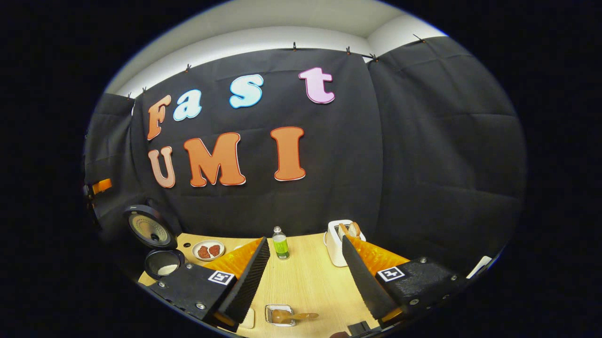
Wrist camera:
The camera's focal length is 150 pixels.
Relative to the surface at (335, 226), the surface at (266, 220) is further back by 0.194 metres.
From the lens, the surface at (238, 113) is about 0.675 metres away.
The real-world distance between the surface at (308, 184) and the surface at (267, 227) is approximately 0.375 metres.
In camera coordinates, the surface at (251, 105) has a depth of 0.676 metres.
